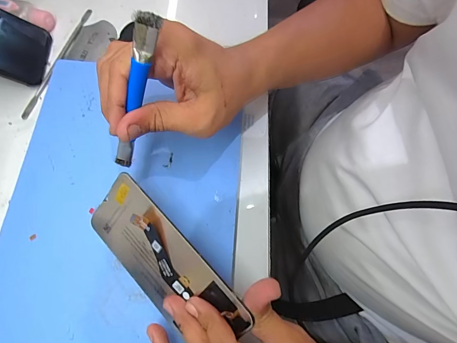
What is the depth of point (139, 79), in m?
0.227
